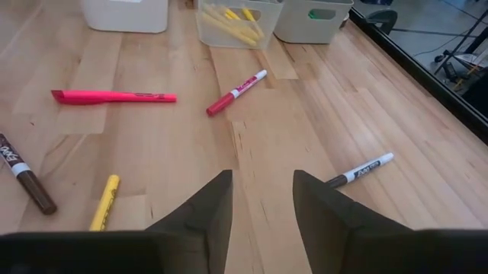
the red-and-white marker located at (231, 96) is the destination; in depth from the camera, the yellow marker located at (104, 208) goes farther
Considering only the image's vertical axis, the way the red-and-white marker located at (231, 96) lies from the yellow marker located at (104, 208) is up.
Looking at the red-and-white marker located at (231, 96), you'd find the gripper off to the right in this shot.
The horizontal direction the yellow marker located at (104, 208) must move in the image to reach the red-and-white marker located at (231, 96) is right.
